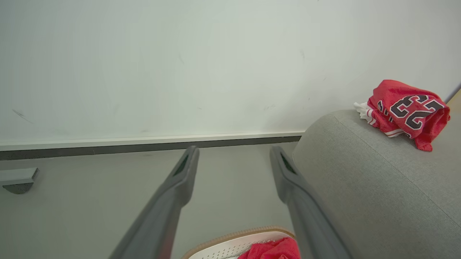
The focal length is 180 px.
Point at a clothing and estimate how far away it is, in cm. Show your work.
Location: (404, 109)
Edges: (391, 137), (411, 86)
Size in the image = √((411 − 391)² + (137 − 86)²) = 55 px
True size ≈ 13.0 cm
Distance = focal length × true size / size in the image = 180 × 13.0 / 55 = 42.5 cm
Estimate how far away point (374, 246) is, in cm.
39.0
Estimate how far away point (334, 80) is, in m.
0.746
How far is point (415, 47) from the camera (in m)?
0.752
